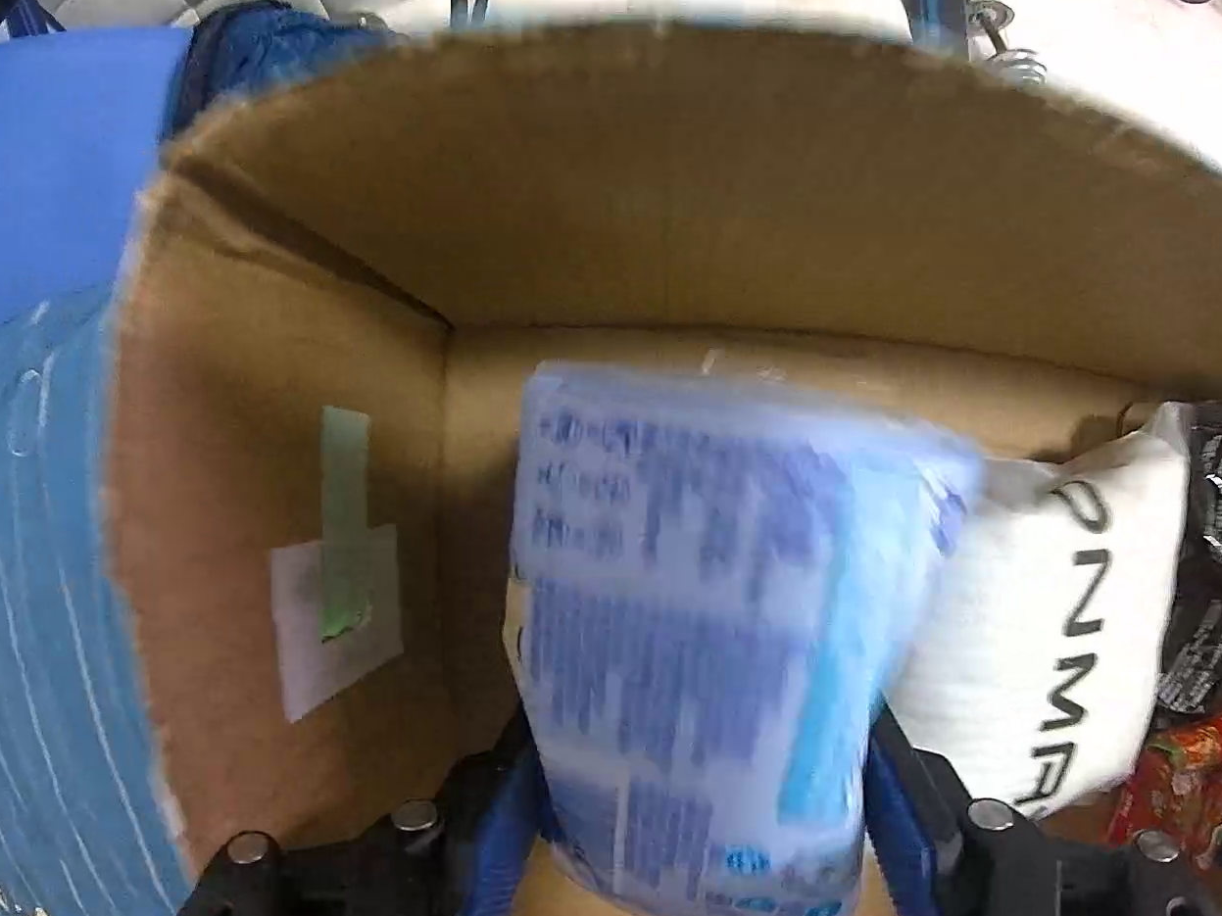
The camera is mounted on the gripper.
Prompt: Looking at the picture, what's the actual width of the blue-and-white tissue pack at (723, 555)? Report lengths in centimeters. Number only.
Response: 5.8

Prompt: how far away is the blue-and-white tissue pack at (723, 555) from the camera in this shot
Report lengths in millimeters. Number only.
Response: 79

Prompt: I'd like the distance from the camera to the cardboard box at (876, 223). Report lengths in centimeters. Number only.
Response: 8.0

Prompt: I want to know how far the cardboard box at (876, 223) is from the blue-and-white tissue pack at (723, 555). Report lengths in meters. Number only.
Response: 0.056

